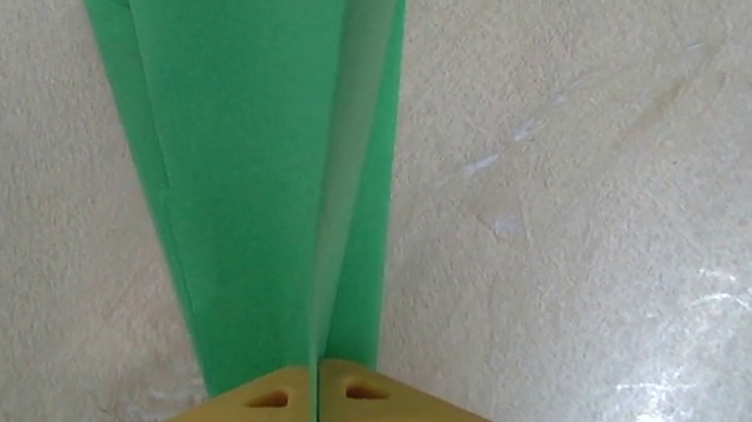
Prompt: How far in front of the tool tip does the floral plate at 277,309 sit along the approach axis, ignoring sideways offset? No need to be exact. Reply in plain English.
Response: I'd need a view that shows the floral plate, and this one doesn't.

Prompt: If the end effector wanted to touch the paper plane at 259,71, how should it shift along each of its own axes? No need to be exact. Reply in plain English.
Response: For the tool tip to get to the paper plane at 259,71, move it 1 cm left, 4 cm up and 3 cm forward.

